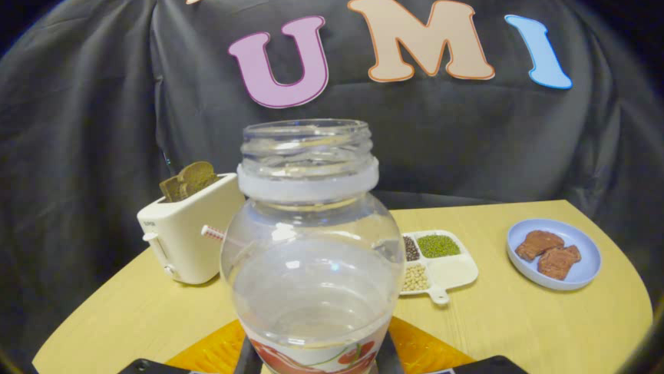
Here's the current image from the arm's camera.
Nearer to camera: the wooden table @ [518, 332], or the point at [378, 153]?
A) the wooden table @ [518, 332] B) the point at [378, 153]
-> A) the wooden table @ [518, 332]
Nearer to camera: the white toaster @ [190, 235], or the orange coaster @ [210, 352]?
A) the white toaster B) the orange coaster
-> B) the orange coaster
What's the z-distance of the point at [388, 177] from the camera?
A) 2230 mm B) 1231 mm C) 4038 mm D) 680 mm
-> D) 680 mm
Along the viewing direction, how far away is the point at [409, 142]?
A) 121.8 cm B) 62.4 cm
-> B) 62.4 cm
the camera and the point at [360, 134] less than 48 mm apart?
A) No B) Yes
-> A) No
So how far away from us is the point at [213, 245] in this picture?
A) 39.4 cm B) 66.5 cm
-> A) 39.4 cm
